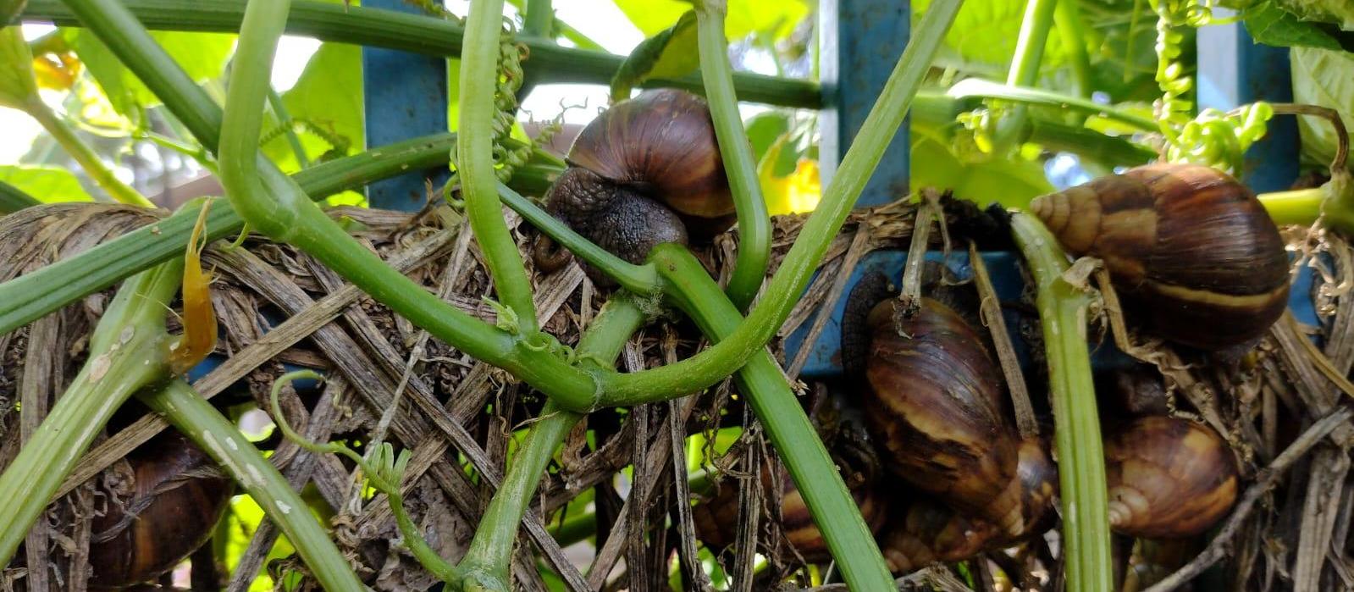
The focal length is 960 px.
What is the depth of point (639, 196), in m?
0.210
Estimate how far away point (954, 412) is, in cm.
21.3
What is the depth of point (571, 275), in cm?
20.9
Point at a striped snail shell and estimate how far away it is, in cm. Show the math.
Location: (1179, 248)
Edges: (1041, 196), (1285, 302)
Apparent size = √((1285 − 1041)² + (302 − 196)²) = 266 px
Actual size ≈ 6.2 cm
Distance from the camera = focal length × actual size ÷ apparent size = 960 × 6.2 ÷ 266 = 22.4 cm
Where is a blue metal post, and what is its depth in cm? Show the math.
Location: (1250, 84)
Edges: (1215, 8), (1286, 187)
Apparent size = √((1286 − 1215)² + (187 − 8)²) = 193 px
Actual size ≈ 5.8 cm
Distance from the camera = focal length × actual size ÷ apparent size = 960 × 5.8 ÷ 193 = 28.8 cm
